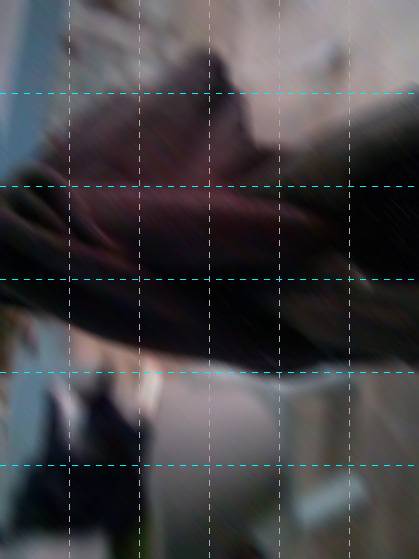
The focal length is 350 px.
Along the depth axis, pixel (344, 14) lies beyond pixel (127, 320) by eighty-seven centimetres.
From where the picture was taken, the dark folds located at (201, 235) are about six centimetres away.
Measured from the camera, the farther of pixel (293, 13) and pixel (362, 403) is pixel (293, 13).
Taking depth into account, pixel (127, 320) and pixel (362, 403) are ninety centimetres apart.
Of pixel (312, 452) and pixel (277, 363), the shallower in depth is pixel (277, 363).
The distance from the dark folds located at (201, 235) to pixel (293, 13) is one hundred thirty-one centimetres.
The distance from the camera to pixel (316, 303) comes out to six centimetres.
